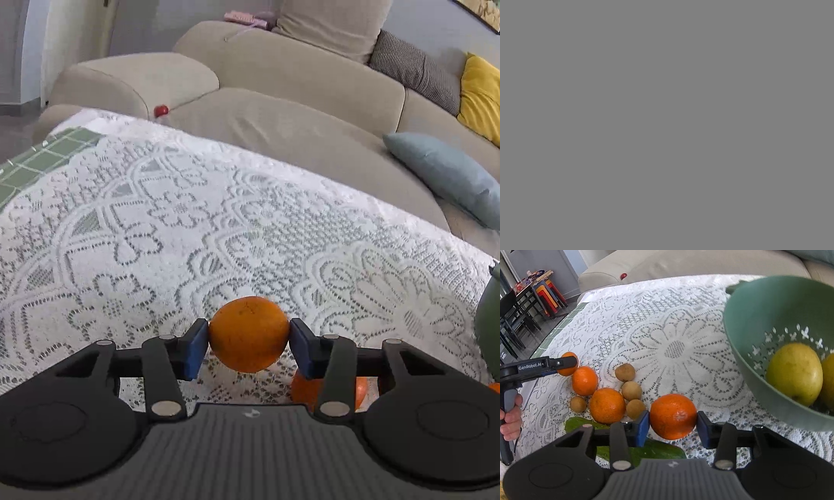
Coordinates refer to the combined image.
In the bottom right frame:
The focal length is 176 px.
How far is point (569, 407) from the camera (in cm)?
25.4
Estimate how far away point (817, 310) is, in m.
0.166
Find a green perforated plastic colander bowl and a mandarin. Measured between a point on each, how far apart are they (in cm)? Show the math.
Green perforated plastic colander bowl: at (757, 328), depth ~ 20.5 cm
Mandarin: at (673, 416), depth ~ 12.0 cm
Gap across the image ~ 14.2 cm
Depth gap = 20.5 - 12.0 = 8.5 cm
Distance = sqrt(gap across the image**2 + depth gap**2) = sqrt(14.2**2 + 8.5**2) = 16.5 cm
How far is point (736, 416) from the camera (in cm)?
17.2
